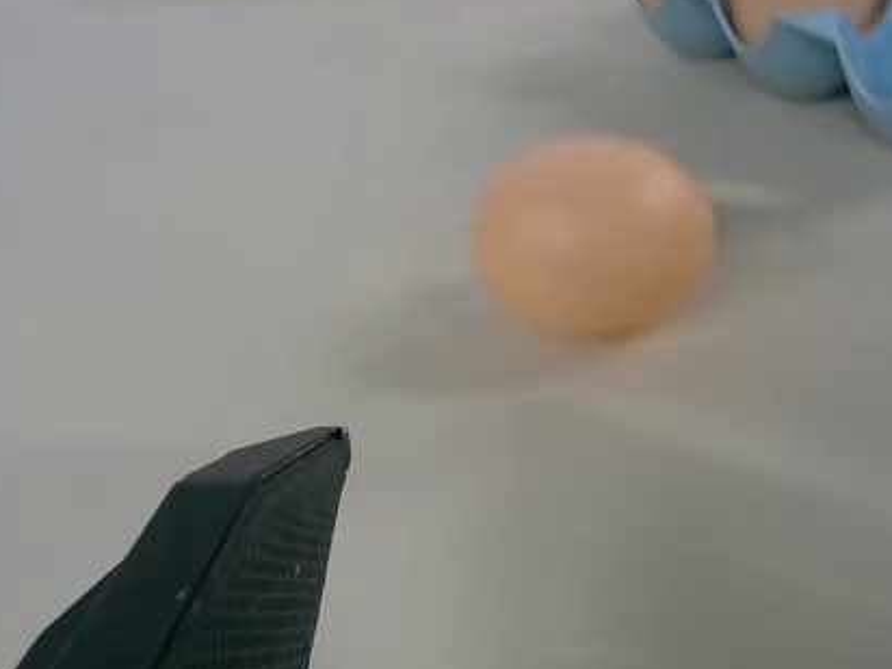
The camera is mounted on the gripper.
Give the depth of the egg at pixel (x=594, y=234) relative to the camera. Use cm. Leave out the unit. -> 16.2
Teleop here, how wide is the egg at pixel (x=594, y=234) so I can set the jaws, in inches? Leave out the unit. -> 1.9
